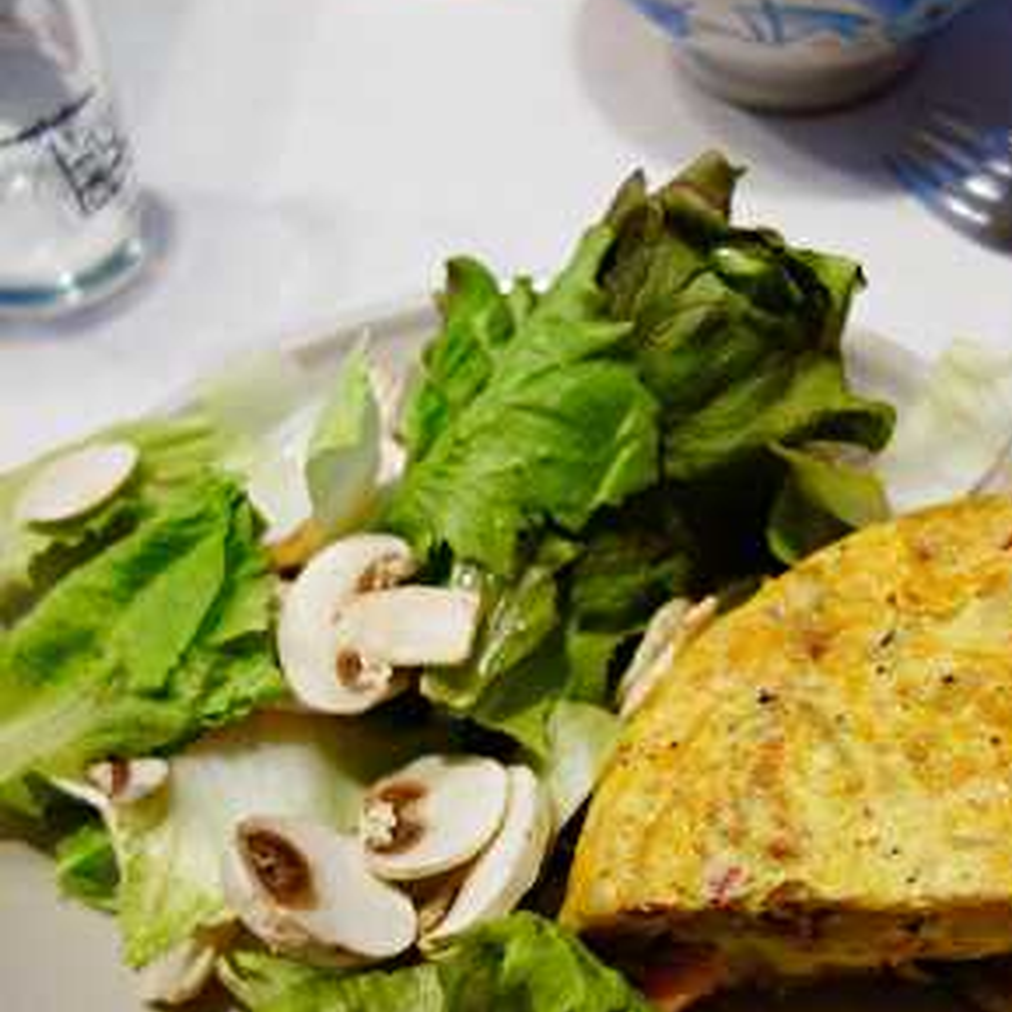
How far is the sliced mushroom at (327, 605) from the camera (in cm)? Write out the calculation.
Edges: (349, 535), (349, 716)
Physical span ≈ 4.1 cm
Span in the image = 716 - 535 = 181 px
Focal length ≈ 1800 px
Distance from the camera = focal length × physical span / span in the image = 1800 × 4.1 / 181 = 40.8 cm
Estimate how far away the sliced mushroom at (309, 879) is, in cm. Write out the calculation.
Edges: (225, 878), (415, 909)
Physical span ≈ 4.0 cm
Span in the image = √((415 - 225)² + (909 - 878)²) = 193 px
Distance from the camera = focal length × physical span / span in the image = 1800 × 4.0 / 193 = 37.3 cm
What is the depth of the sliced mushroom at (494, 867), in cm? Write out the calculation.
Edges: (522, 765), (430, 947)
Physical span ≈ 4.3 cm
Span in the image = √((522 - 430)² + (947 - 765)²) = 204 px
Distance from the camera = focal length × physical span / span in the image = 1800 × 4.3 / 204 = 37.9 cm
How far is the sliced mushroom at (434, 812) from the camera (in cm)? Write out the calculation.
Edges: (359, 820), (503, 819)
Physical span ≈ 3.1 cm
Span in the image = √((503 - 359)² + (820 - 819)²) = 144 px
Distance from the camera = focal length × physical span / span in the image = 1800 × 3.1 / 144 = 38.8 cm
